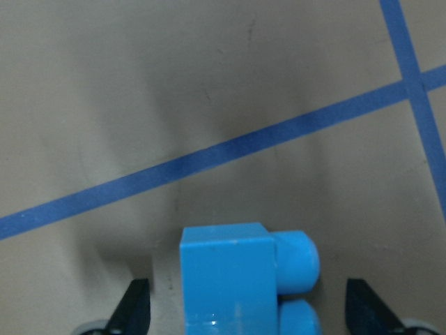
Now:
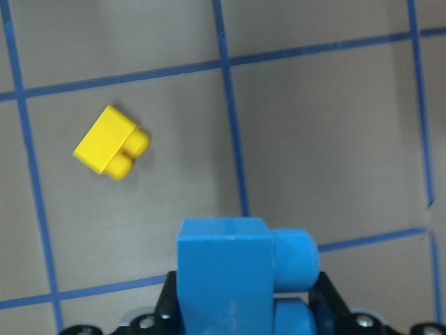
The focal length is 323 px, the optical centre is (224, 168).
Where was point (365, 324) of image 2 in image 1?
on the gripper
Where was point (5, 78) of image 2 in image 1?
out of view
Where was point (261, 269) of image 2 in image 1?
moved
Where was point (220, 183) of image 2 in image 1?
out of view
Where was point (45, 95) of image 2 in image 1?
out of view
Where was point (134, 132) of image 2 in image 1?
out of view
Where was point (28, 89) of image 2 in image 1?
out of view
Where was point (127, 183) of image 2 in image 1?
out of view
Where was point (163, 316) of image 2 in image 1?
on the gripper
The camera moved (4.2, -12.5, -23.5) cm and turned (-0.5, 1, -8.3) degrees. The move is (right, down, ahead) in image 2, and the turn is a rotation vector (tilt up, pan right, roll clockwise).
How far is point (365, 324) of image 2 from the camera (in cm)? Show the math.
In image 1: it moves with the camera, so can't triangulate
Depth by eye ≈ 10.5 cm
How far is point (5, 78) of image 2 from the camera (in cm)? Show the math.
In image 1: out of view, so can't triangulate
Depth by eye ≈ 36.3 cm
